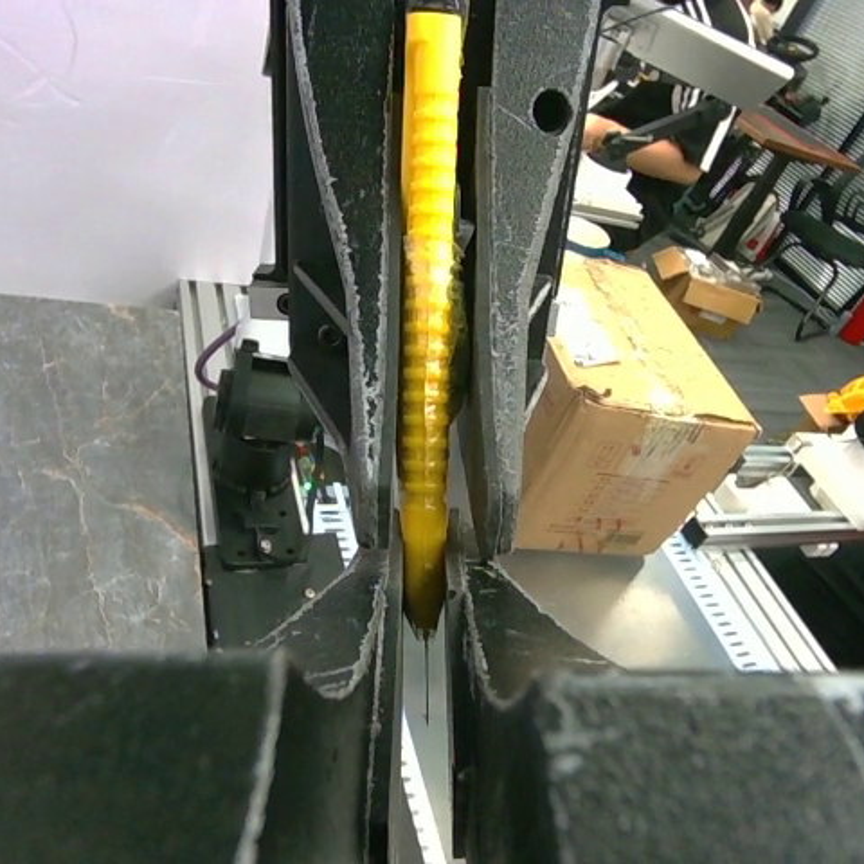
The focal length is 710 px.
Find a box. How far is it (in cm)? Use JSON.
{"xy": [638, 427], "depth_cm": 57.5}
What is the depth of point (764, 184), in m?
3.231
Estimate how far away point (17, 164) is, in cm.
66.4
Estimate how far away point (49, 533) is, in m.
0.531
